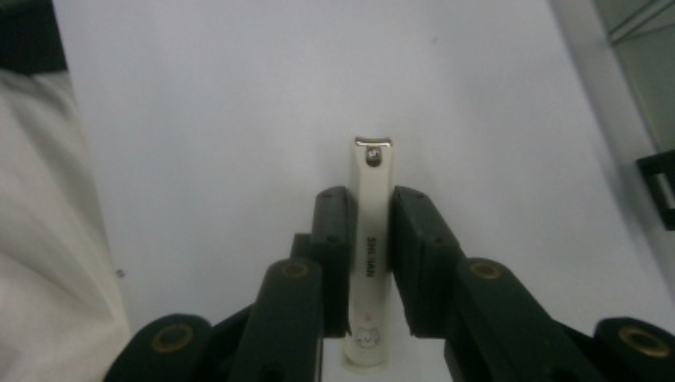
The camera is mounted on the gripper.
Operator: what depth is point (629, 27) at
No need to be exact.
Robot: It's about 12 centimeters away.
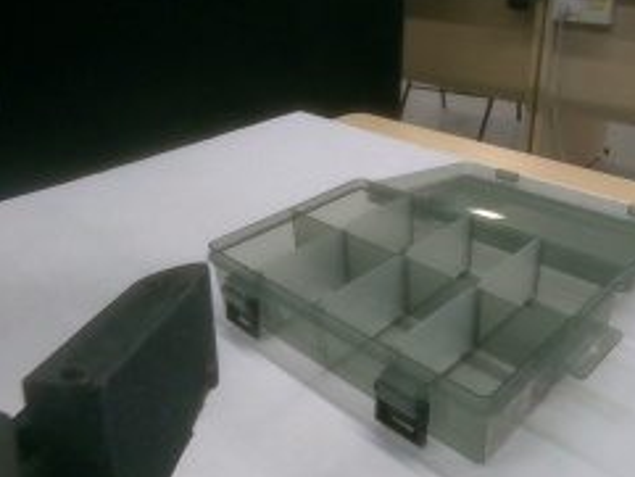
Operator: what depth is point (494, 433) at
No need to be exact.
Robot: It's about 22 centimeters away.
